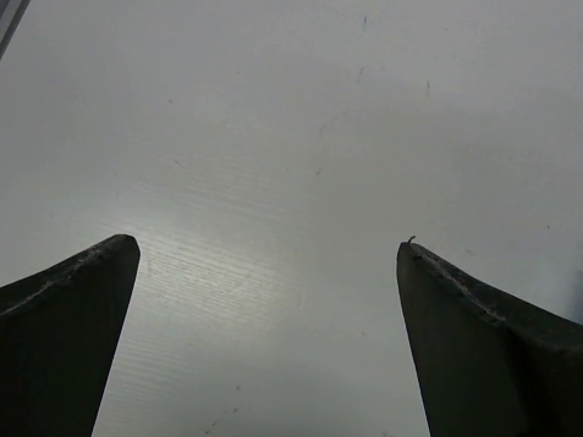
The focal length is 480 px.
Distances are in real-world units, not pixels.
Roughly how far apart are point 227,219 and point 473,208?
208 millimetres

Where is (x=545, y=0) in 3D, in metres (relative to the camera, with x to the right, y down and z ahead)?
(0.255, -0.219, 0.472)

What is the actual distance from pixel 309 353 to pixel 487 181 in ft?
0.697

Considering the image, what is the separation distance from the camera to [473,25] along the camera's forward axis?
0.455 metres

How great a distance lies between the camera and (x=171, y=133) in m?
0.397

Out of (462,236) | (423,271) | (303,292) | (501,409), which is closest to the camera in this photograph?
(501,409)

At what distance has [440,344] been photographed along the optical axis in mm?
109

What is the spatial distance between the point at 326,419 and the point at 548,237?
240 mm

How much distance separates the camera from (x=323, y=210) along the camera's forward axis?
1.301 feet

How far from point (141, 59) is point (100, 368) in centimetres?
34.6

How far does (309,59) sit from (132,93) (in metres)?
0.159

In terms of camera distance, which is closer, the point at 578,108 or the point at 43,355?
the point at 43,355

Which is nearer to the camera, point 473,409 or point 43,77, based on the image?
point 473,409

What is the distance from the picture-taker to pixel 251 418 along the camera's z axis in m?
0.355

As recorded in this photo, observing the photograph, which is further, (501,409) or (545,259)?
(545,259)

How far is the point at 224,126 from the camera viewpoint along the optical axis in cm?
40.4

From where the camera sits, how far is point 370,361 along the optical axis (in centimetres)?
37.4

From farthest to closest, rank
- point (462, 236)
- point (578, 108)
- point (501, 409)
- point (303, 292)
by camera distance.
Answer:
1. point (578, 108)
2. point (462, 236)
3. point (303, 292)
4. point (501, 409)

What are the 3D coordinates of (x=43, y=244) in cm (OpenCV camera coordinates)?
(-19.1, 2.0, 36.6)

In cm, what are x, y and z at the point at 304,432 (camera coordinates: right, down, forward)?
(1.0, 15.7, 35.7)

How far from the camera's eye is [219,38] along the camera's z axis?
0.422 m

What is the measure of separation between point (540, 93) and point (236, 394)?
14.94 inches

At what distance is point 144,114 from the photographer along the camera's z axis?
0.399 metres
